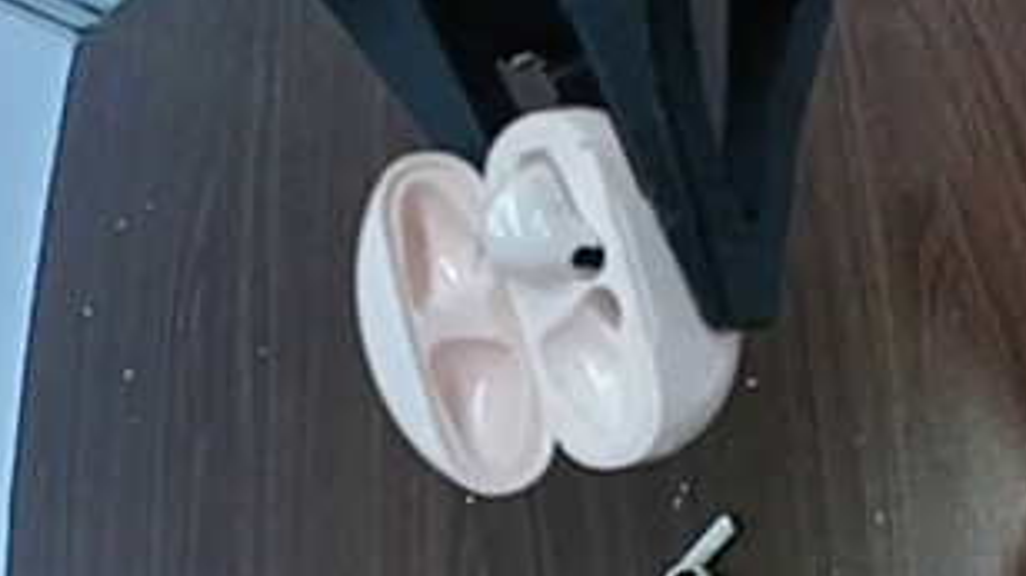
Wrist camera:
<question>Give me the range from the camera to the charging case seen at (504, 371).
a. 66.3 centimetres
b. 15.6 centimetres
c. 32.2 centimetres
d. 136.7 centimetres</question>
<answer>b.</answer>
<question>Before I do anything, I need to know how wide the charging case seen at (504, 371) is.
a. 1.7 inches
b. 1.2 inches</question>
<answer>a.</answer>
